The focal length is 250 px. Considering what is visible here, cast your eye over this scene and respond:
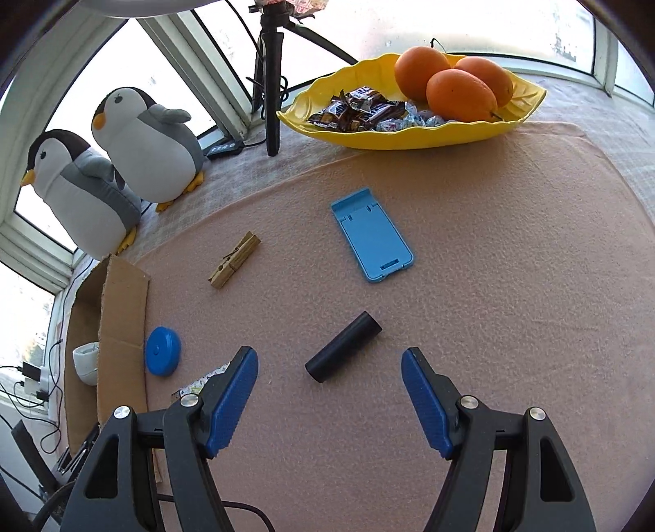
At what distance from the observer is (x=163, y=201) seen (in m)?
0.312

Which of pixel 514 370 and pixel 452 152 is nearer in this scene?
pixel 514 370

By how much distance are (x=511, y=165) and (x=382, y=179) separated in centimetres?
13.1

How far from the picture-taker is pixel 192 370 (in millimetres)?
193

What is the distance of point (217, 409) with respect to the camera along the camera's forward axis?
70 mm

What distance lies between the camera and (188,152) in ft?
0.906

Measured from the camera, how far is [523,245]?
5.76 inches

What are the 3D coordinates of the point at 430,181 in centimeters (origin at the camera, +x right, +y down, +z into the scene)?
(8.7, -8.9, 19.3)

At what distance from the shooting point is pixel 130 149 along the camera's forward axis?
0.224 metres

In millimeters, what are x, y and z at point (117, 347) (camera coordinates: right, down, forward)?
(-212, 64, 182)

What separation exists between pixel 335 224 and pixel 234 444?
195 millimetres

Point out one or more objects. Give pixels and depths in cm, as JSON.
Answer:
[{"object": "yellow dish", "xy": [410, 137], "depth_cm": 15.9}, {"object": "pink cloth", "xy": [491, 266], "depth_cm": 15.0}, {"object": "blue phone stand", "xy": [375, 239], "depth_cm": 18.2}, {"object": "blue round disc", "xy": [163, 350], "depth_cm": 19.6}, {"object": "black cylinder", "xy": [343, 346], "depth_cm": 14.9}, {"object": "wooden clothespin", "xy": [235, 266], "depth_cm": 21.5}]

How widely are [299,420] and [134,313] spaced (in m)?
0.219

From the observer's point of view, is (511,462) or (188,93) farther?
(188,93)

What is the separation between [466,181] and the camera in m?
0.181

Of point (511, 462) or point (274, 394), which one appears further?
point (274, 394)

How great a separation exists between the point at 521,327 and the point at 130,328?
1.150 feet

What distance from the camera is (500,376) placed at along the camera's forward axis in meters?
0.122
